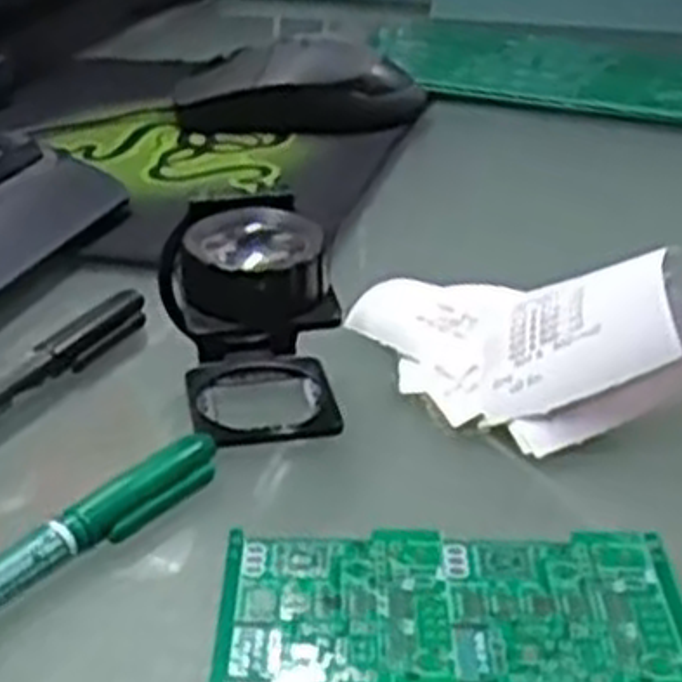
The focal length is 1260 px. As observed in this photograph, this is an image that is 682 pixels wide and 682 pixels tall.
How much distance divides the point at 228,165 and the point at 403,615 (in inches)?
11.75

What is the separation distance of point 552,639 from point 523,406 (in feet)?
0.279

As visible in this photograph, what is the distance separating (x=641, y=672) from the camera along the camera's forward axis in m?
0.261

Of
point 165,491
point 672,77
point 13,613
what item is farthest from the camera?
point 672,77

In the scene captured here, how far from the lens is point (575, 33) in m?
0.730

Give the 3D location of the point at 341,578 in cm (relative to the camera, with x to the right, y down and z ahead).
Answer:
(0.0, 5.4, 28.6)

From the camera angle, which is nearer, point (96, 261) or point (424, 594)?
point (424, 594)

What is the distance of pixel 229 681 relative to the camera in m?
0.257

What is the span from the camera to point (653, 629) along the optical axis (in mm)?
272

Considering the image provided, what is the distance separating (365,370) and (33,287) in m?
0.128

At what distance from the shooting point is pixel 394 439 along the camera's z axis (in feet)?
1.136

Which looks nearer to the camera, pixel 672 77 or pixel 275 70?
pixel 275 70

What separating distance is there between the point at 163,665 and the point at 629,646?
0.319 feet

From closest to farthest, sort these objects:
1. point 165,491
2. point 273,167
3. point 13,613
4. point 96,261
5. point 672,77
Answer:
point 13,613
point 165,491
point 96,261
point 273,167
point 672,77

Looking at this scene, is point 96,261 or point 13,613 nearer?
point 13,613

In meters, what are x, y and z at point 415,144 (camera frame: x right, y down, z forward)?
(0.035, -0.092, 0.591)

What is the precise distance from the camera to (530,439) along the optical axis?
0.338 m

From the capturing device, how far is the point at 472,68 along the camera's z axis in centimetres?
65.0

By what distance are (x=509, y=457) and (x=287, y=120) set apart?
10.77 inches

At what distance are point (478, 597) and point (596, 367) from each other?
0.078 metres

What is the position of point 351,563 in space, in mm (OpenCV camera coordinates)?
(2, 51, 291)

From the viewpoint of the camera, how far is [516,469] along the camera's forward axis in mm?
332

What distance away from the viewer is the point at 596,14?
728mm
